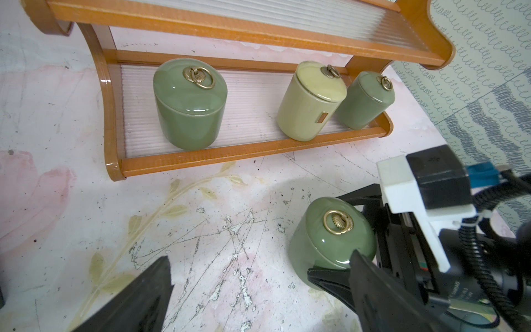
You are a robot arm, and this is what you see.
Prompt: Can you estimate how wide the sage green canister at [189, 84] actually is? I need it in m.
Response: 0.071 meters

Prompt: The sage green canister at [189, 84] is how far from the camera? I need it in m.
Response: 0.183 meters

